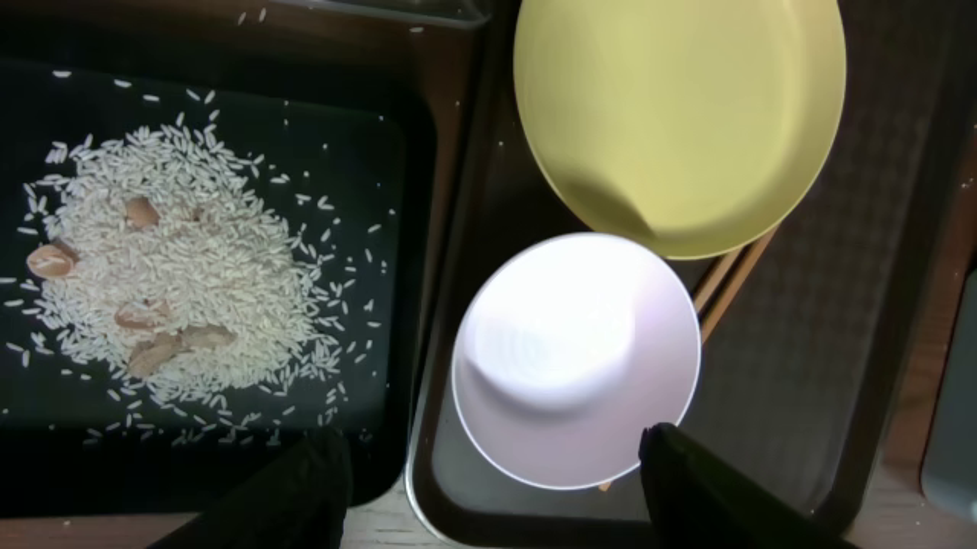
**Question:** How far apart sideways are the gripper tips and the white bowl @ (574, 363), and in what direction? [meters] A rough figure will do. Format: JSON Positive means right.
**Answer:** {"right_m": 0.05}

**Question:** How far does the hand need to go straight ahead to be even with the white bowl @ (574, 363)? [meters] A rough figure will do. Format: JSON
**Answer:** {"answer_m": 0.15}

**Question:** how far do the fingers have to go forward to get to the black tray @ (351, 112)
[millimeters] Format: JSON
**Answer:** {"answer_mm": 169}

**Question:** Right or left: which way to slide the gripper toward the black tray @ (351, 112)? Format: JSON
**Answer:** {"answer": "left"}

